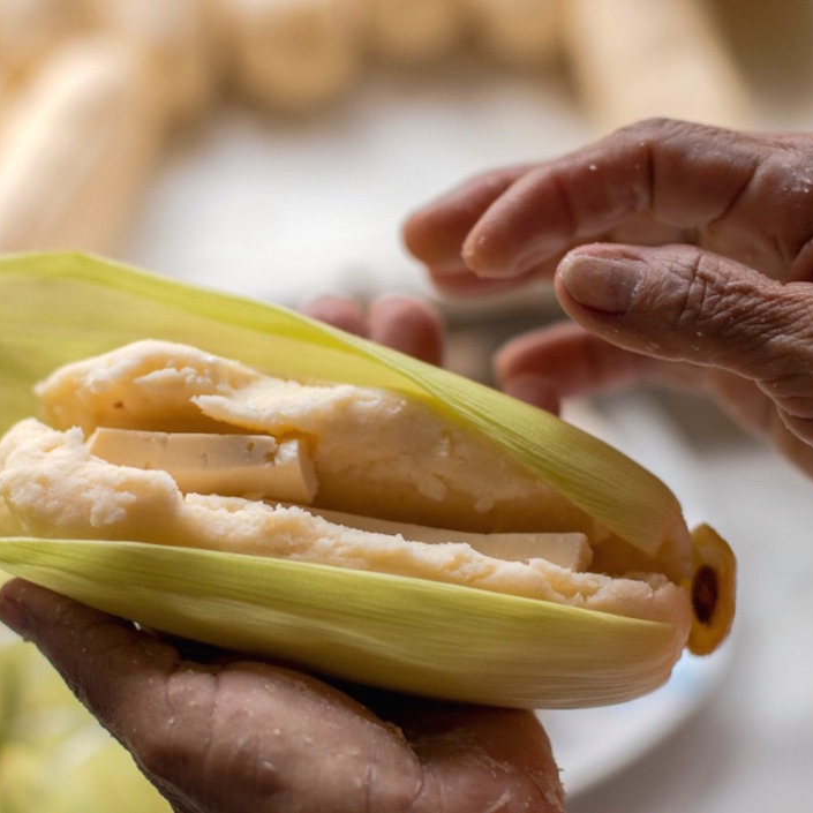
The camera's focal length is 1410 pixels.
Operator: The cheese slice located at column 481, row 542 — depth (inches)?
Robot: 11.3
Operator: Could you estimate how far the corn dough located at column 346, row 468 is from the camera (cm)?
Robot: 29.1
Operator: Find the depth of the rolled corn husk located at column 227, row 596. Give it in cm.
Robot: 27.1
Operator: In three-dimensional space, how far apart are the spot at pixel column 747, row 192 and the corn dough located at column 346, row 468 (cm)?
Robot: 10.5
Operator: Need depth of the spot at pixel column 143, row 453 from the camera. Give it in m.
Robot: 0.283
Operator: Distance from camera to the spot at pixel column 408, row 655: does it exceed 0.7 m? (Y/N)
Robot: N
